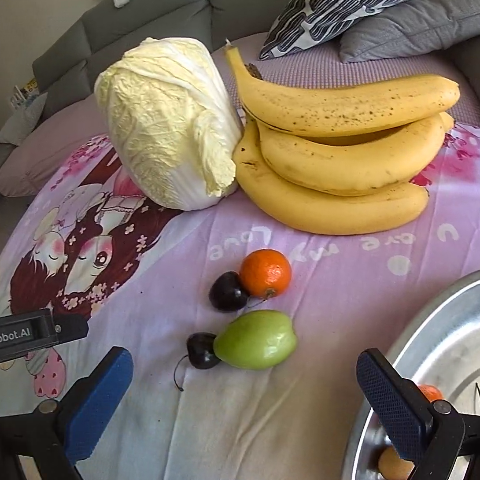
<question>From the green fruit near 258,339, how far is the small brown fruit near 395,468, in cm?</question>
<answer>approx. 12.0 cm</answer>
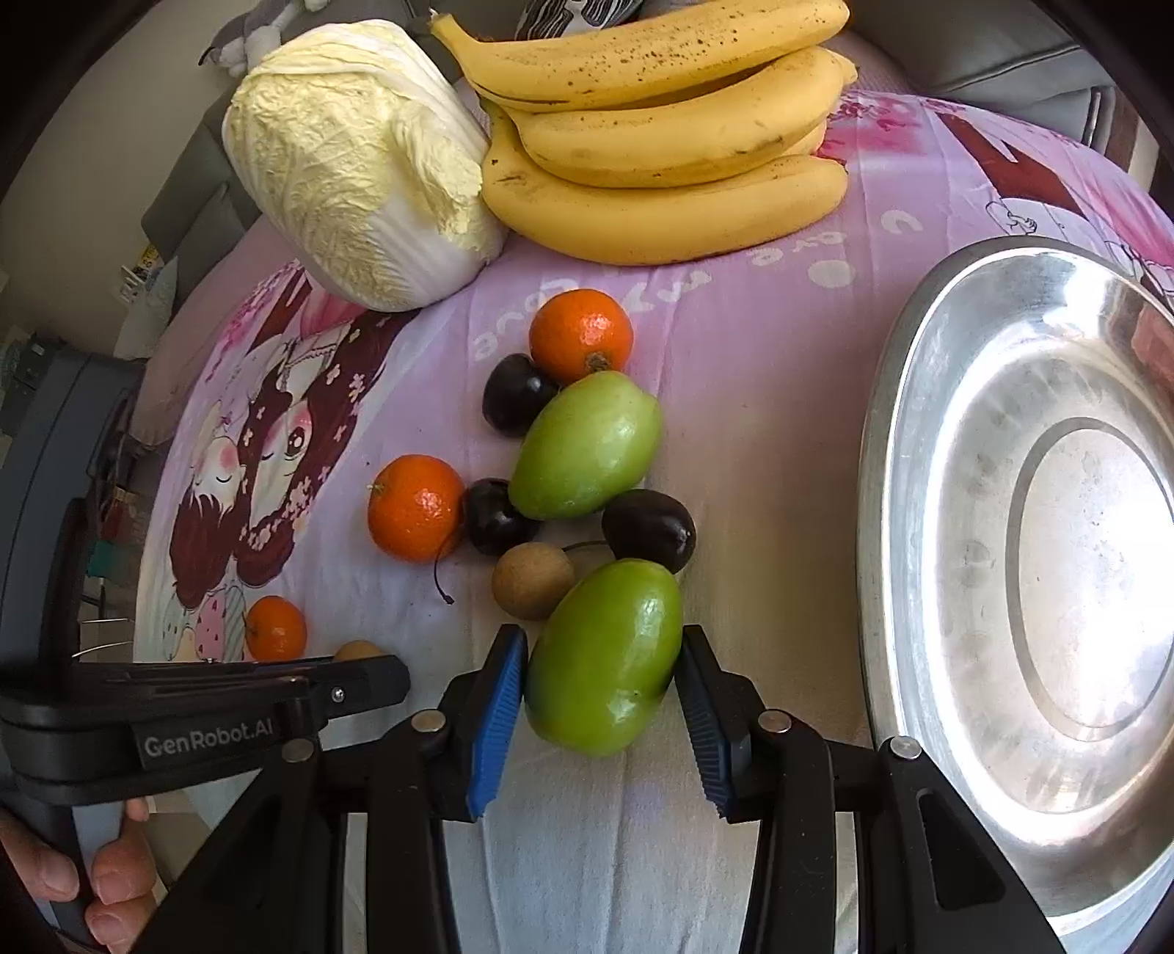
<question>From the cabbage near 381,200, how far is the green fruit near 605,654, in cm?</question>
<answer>approx. 18.5 cm</answer>
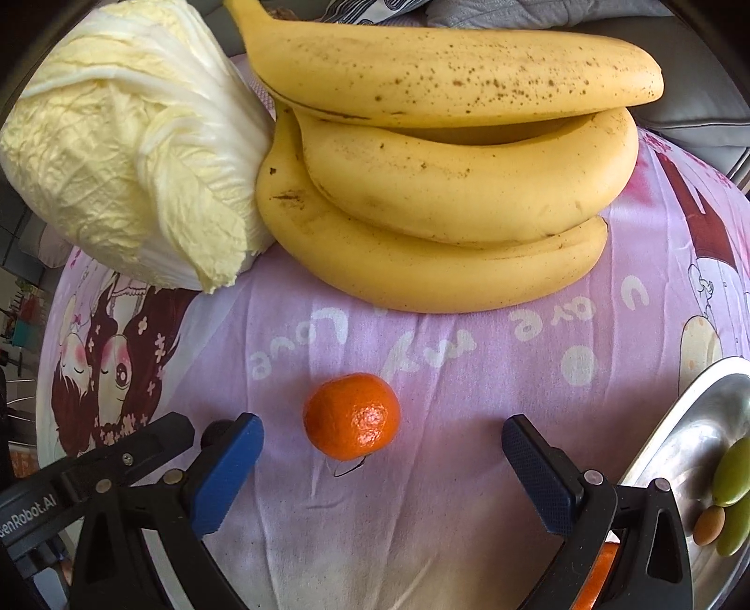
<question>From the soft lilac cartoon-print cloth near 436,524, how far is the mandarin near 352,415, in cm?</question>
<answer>approx. 6.3 cm</answer>
